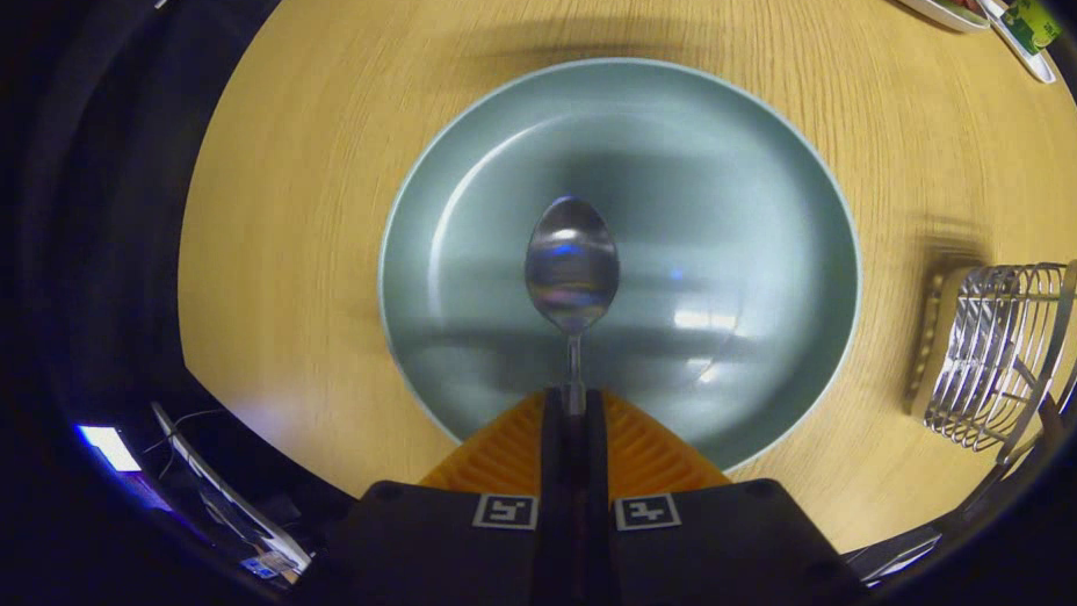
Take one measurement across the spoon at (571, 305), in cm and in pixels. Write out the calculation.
Real size ≈ 3.0 cm
Edge pixels: (529, 294), (603, 314)
Size in pixels = sqrt((603 - 529)^2 + (314 - 294)^2) = 77 px
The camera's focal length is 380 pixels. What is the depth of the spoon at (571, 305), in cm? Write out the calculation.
Distance from the camera = focal length * real size / size in pixels = 380 * 3.0 / 77 = 14.8 cm
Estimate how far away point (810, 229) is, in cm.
14.4
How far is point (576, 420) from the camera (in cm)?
11.6
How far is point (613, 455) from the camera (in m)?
0.091
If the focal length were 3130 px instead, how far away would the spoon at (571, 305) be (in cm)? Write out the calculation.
Distance from the camera = focal length * real size / size in pixels = 3130 * 3.0 / 77 = 121.9 cm
